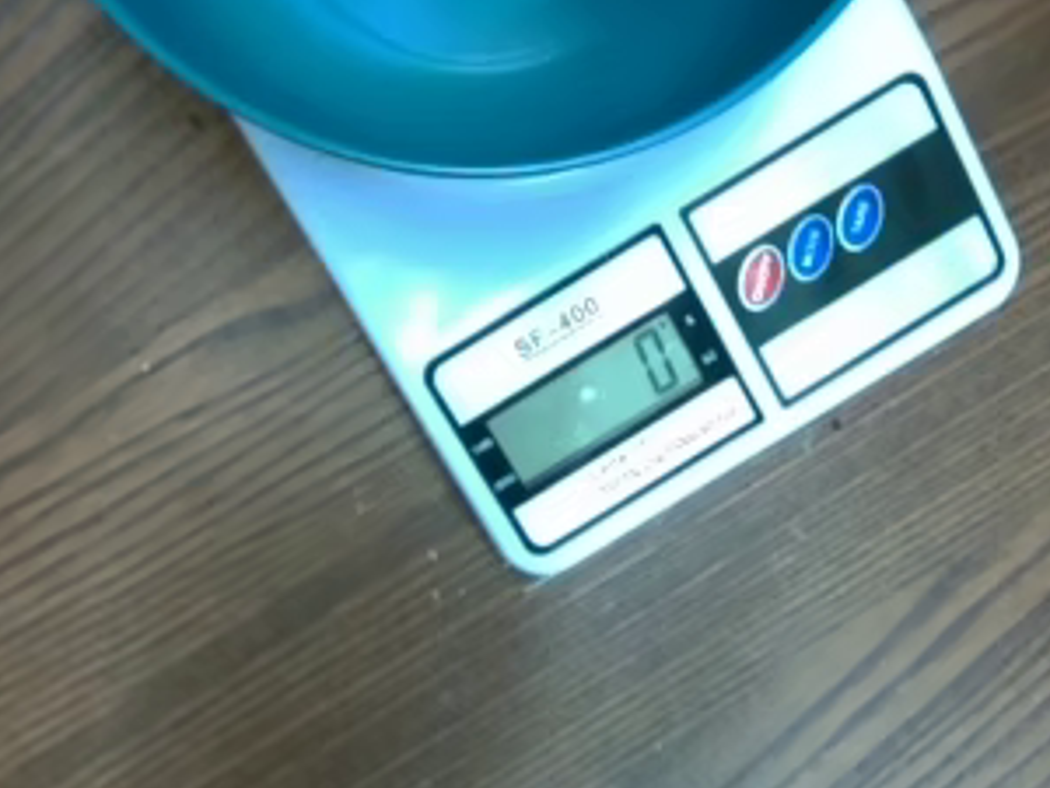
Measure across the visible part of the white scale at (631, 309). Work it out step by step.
Actual size ≈ 15.2 cm
Edge pixels: (387, 360), (923, 42)
Apparent size = sqrt((923 - 387)^2 + (360 - 42)^2) = 623 px
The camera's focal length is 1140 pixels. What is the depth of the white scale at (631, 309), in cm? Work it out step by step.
Depth = focal length * actual size / apparent size = 1140 * 15.2 / 623 = 27.8 cm
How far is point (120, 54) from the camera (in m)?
0.284
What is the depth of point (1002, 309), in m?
0.307
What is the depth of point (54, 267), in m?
0.288
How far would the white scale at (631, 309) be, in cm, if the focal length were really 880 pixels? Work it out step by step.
Depth = focal length * actual size / apparent size = 880 * 15.2 / 623 = 21.5 cm
